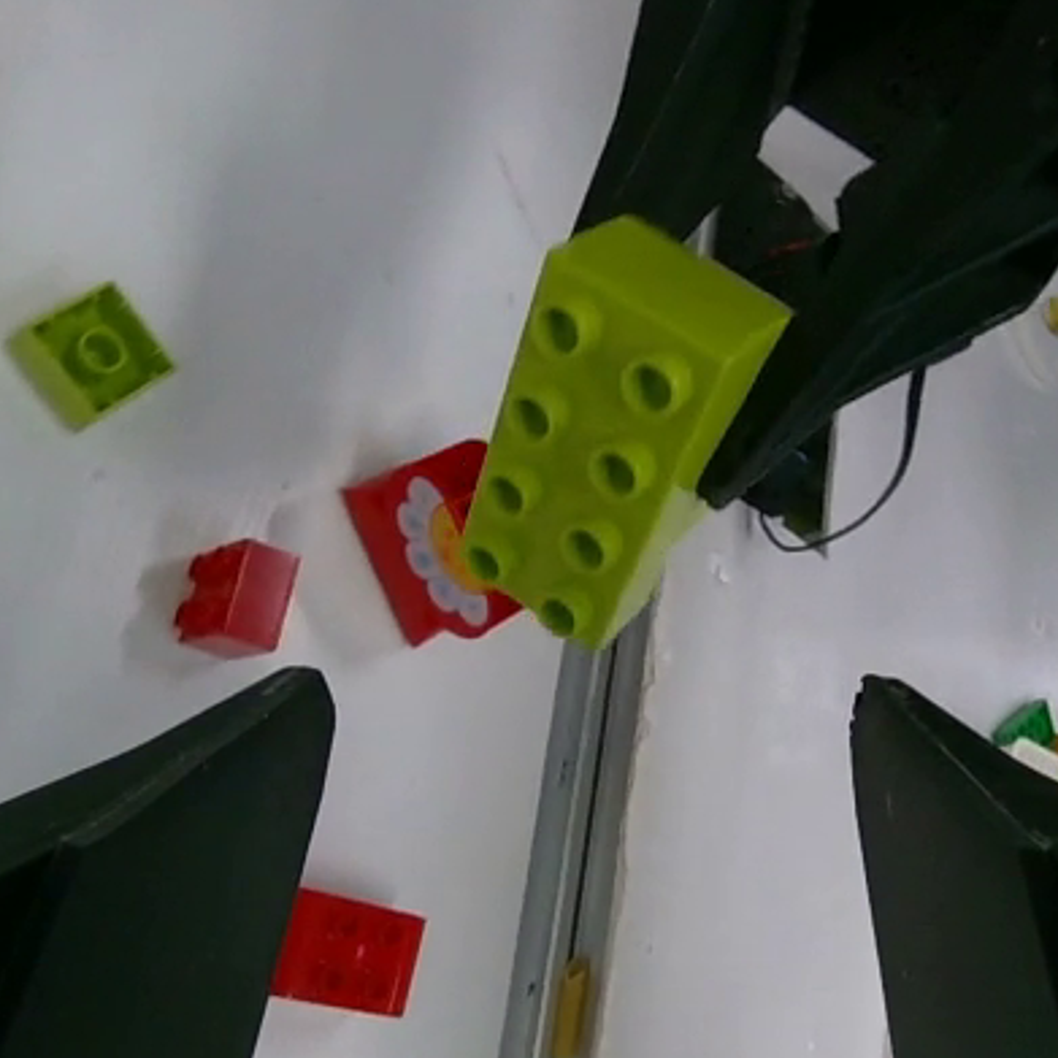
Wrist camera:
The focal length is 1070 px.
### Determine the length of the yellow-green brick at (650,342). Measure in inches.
2.4 in

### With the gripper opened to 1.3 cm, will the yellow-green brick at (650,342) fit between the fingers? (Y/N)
N

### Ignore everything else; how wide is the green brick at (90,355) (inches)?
1.4 in

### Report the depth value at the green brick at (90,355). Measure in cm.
31.4 cm

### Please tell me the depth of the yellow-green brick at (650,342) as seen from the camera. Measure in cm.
14.9 cm

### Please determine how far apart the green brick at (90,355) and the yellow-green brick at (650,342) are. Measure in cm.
23.3 cm

